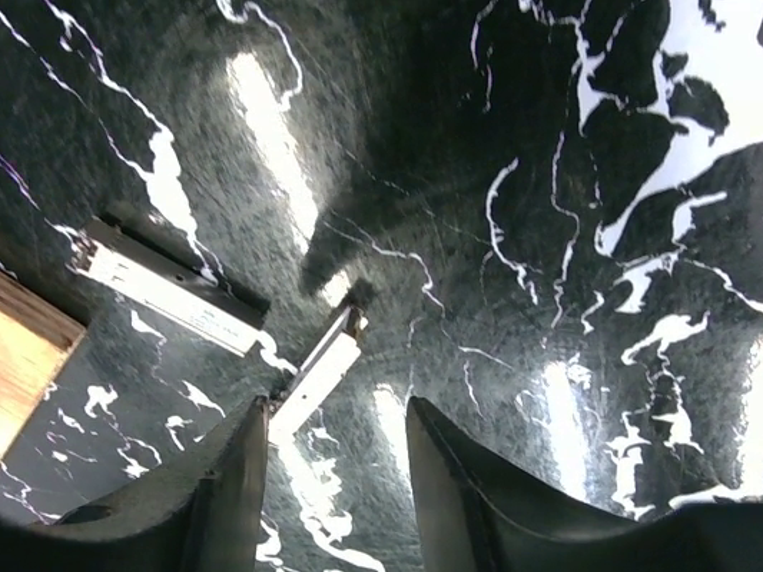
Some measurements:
How far are you from the slim silvery plug near (318, 368)? Measure from the fingertips.
Answer: ~21 millimetres
